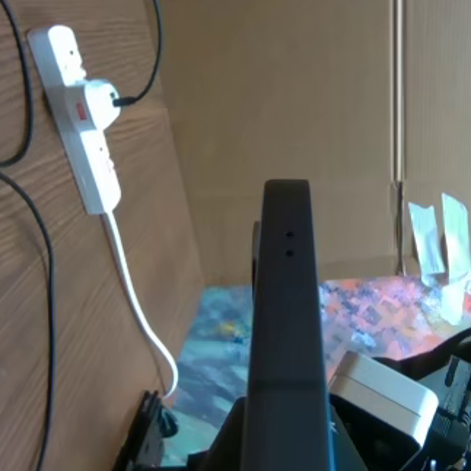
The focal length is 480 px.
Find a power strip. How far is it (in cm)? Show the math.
Location: (80, 98)
Edges: (59, 26), (117, 201)
Apparent size = √((117 − 59)² + (201 − 26)²) = 184 px
Actual size ≈ 20.1 cm
Distance from the camera = focal length × actual size / apparent size = 480 × 20.1 / 184 = 52.4 cm
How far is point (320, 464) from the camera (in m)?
0.06
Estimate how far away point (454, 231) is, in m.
0.98
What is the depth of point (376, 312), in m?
1.08
